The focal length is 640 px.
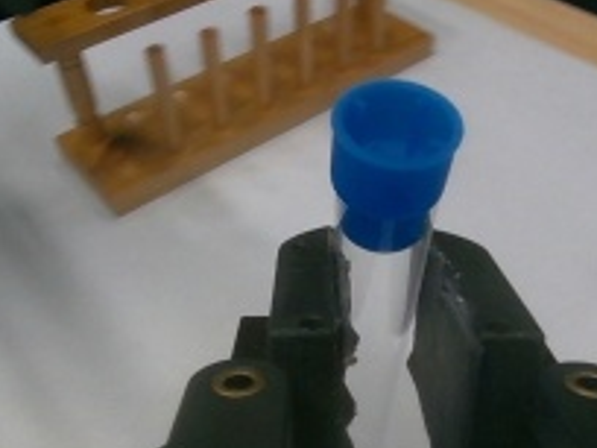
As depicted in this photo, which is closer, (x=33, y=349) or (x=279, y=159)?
(x=33, y=349)

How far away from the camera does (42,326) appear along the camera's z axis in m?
0.283

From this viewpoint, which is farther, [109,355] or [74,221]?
[74,221]

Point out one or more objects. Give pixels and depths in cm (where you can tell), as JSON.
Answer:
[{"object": "tube", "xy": [378, 264], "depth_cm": 7.6}, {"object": "wooden rack", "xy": [223, 39]}]

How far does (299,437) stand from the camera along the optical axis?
0.252 ft

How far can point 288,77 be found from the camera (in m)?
0.390

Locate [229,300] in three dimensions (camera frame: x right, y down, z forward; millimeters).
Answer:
(-31, 35, 290)

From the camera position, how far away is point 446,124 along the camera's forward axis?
0.213 feet

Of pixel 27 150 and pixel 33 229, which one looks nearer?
pixel 33 229

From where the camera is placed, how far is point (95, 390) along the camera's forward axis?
26.0 centimetres

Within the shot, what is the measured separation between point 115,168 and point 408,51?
20.0 centimetres

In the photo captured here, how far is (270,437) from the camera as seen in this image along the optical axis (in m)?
0.061

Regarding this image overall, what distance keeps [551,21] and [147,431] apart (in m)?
0.436

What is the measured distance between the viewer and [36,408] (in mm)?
254

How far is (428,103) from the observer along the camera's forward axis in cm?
6.6

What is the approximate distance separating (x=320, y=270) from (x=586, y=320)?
22.5 cm

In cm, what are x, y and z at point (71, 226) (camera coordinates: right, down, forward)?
(-11.6, 0.2, 32.8)

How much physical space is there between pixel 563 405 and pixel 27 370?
0.250 metres
